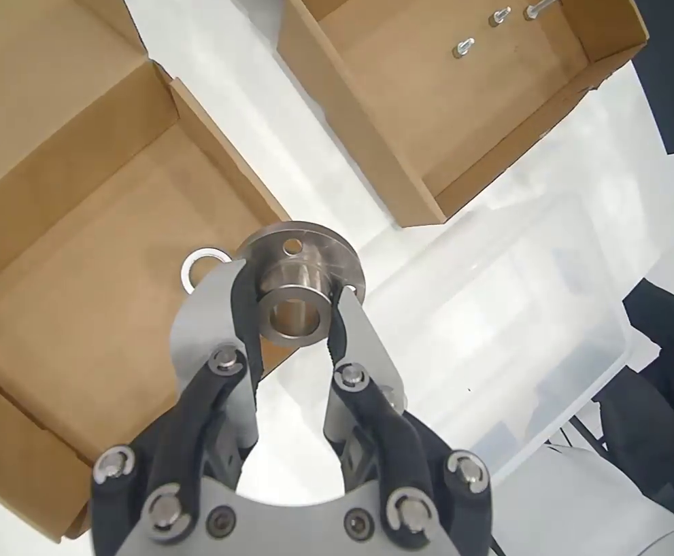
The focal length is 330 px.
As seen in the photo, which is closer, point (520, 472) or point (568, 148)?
point (568, 148)

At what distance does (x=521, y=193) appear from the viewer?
0.41m

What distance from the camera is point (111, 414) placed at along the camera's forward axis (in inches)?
10.86

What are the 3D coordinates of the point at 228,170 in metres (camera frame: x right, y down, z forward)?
(-0.091, -0.091, 0.267)

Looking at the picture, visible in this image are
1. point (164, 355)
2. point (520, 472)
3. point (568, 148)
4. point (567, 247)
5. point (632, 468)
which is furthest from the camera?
point (632, 468)

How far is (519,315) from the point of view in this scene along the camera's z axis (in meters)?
0.42

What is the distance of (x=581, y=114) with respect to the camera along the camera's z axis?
41.9 centimetres

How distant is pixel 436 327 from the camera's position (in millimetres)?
386

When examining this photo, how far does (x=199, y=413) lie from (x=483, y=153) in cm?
39.4

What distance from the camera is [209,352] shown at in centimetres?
8.7

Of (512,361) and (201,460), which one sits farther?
(512,361)

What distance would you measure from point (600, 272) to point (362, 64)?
0.31m

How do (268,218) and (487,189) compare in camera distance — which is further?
(487,189)

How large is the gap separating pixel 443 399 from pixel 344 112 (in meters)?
0.33

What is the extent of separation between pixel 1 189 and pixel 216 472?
264 mm

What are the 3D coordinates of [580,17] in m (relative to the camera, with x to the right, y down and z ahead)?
(0.271, -0.289, 0.379)

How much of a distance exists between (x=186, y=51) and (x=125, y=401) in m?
0.33

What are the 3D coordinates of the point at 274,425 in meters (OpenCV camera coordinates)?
(-0.066, 0.157, 0.334)

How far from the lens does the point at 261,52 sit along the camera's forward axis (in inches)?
11.56

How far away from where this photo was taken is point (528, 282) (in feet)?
1.39

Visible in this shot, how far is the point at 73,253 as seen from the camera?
0.26 m

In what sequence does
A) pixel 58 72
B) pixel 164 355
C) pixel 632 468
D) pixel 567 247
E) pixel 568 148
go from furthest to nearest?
pixel 632 468 → pixel 568 148 → pixel 567 247 → pixel 164 355 → pixel 58 72

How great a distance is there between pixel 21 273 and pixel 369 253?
1.079 feet
